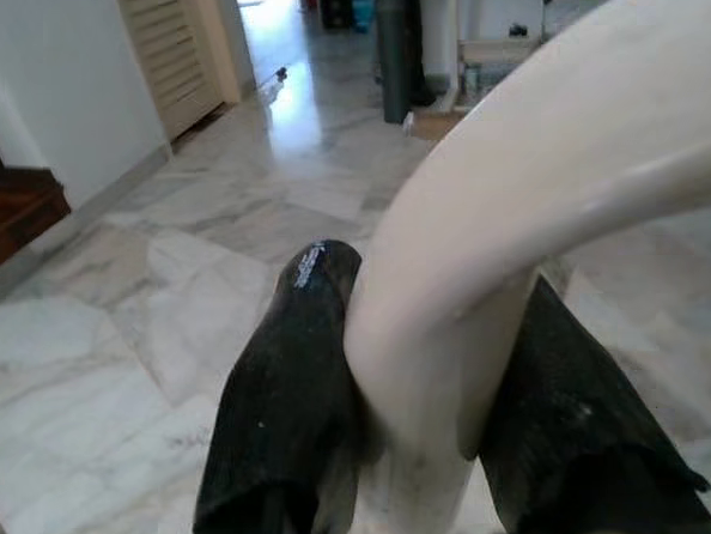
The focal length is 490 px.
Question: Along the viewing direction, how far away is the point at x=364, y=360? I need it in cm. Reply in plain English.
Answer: The point at x=364, y=360 appears at a camera distance of 6.1 cm.

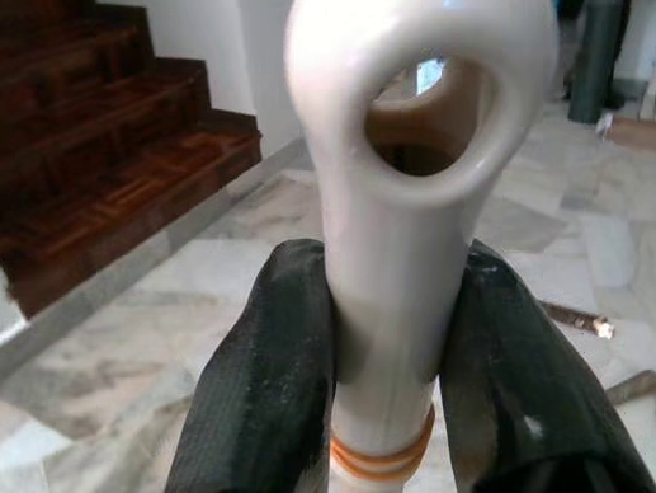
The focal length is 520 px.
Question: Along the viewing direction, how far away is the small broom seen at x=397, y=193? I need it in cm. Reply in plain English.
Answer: The small broom seen at x=397, y=193 appears at a camera distance of 6.1 cm.

